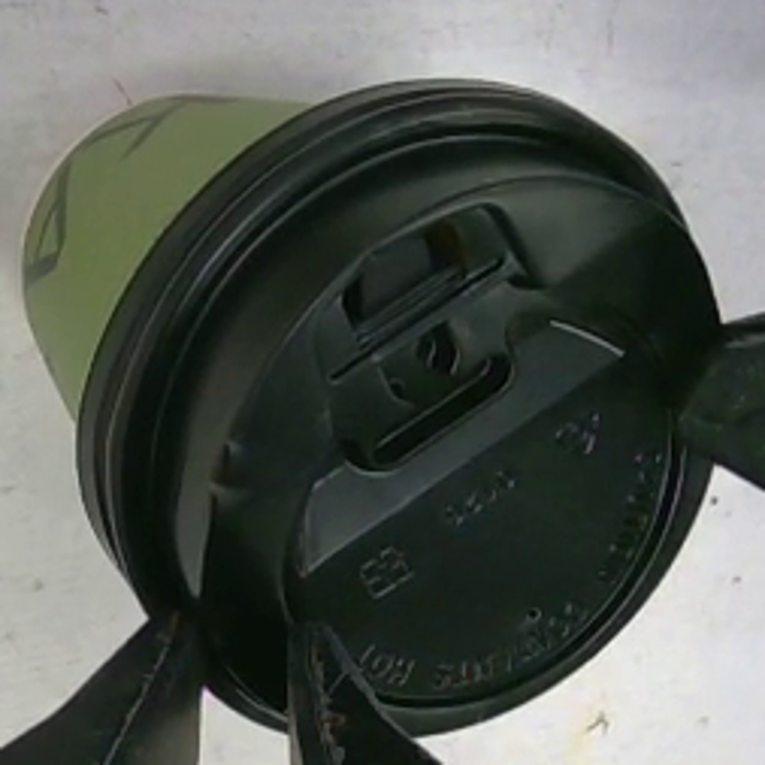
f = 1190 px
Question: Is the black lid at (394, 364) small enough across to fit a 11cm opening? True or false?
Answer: True.

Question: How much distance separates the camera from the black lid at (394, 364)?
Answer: 13.9cm.

